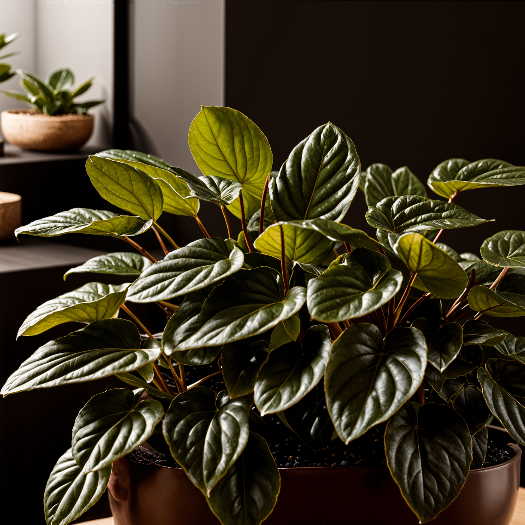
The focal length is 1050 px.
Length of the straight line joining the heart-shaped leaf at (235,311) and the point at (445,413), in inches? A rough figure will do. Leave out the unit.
7
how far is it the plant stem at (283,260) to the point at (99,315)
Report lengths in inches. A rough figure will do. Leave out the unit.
7
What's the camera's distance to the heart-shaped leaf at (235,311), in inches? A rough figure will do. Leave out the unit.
31
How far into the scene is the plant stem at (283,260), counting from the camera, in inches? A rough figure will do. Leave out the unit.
32
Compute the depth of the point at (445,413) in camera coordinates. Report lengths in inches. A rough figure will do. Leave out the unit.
32
